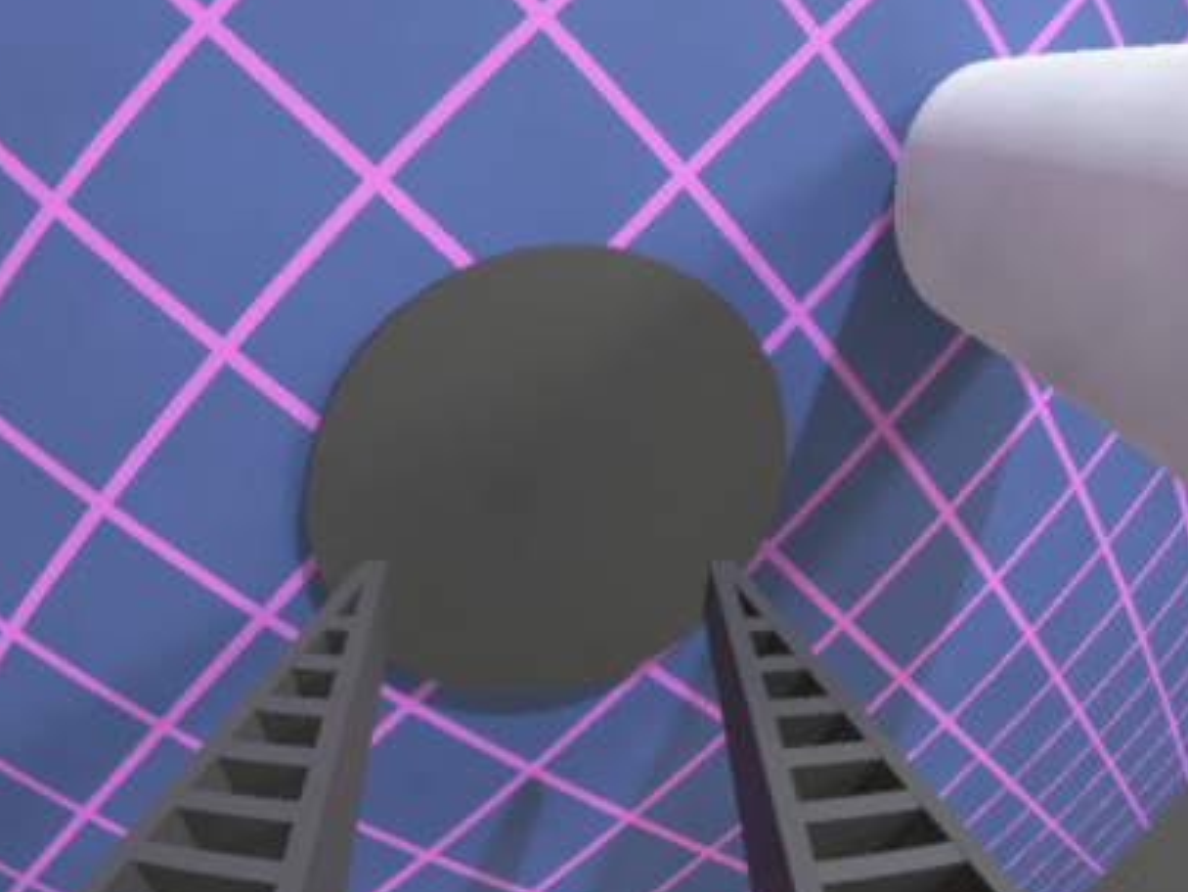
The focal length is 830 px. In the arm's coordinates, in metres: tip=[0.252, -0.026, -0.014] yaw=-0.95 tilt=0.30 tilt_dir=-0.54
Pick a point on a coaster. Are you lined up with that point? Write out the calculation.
Coaster: pixel (547, 465)
Spot straight below the gripper: (516, 523)
Offset right in the picture ≈ 0.006 m
Offset up in the picture ≈ 0.012 m
Picture right, in the arm's axes = (cos(yaw), sin(yaw)) = (cos(-0.95), sin(-0.95)) = (0.582, -0.813)
Picture up, in the arm's axes = (-sin(yaw), cos(yaw)) = (0.813, 0.582)
Move = offset right × picture right + offset up × picture up = 0.006 × (0.582, -0.813) + 0.012 × (0.813, 0.582) = (0.013, 0.002) m
New position = tip + move = (0.252, -0.026) + (0.013, 0.002) = (0.265, -0.024) m
Distance to move = √(0.013² + 0.002²) = 0.013 m
Lined up (within 0.02 m)? 0.013 < 0.02, so yes
